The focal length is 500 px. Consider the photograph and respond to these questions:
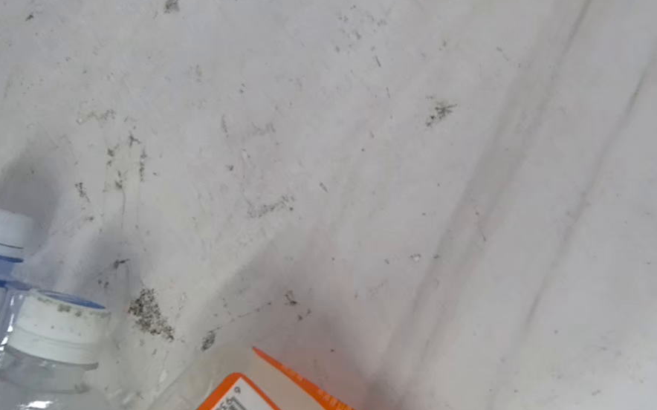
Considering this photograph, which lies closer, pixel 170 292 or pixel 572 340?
pixel 572 340

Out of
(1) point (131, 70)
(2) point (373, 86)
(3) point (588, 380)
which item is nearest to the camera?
(3) point (588, 380)

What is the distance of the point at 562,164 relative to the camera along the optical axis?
0.192 m

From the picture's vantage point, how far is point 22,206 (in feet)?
0.905

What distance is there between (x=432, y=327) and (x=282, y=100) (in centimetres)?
11.8

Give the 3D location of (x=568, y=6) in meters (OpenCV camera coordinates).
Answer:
(0.099, -0.075, 0.206)

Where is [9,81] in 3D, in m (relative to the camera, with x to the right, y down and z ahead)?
(-0.164, -0.057, 0.298)

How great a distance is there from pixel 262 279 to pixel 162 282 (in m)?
0.050

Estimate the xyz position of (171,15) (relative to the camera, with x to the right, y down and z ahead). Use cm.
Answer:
(-7.4, -8.4, 27.2)

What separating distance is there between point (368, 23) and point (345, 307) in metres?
0.119

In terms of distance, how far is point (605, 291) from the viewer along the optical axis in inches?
6.88

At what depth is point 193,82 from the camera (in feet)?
0.849

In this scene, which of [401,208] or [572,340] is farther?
[401,208]

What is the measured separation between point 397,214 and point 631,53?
11.0cm

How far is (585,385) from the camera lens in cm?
16.9

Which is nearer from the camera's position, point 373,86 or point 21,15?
point 373,86

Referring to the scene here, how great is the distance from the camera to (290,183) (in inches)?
9.04

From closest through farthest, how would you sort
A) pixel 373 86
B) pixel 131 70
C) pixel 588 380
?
pixel 588 380, pixel 373 86, pixel 131 70

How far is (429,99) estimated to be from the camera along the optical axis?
217mm

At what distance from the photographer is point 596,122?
191 mm

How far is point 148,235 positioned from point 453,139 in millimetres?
147

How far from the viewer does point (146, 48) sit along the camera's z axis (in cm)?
27.3

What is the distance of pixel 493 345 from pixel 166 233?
0.509ft
